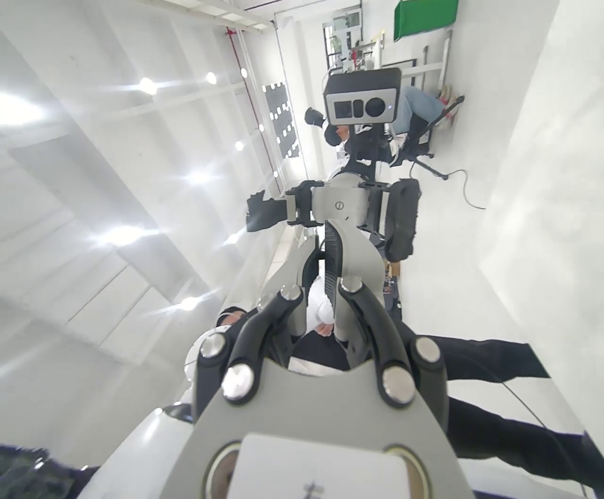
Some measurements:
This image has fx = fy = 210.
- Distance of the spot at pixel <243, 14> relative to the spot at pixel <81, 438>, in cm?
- Somewhere around 850.2 centimeters.
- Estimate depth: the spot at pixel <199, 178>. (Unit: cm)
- Around 438.0 centimeters.
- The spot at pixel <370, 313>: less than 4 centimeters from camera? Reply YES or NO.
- NO
